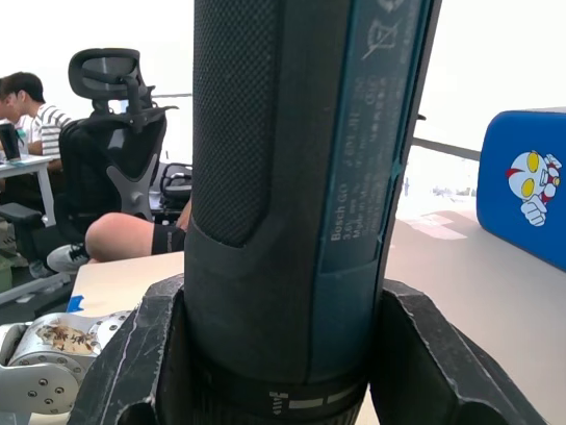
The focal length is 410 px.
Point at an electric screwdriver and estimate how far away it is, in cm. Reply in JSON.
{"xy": [307, 77], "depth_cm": 5.3}
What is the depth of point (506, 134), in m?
0.600
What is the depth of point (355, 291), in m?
0.065
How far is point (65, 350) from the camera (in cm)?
25.9
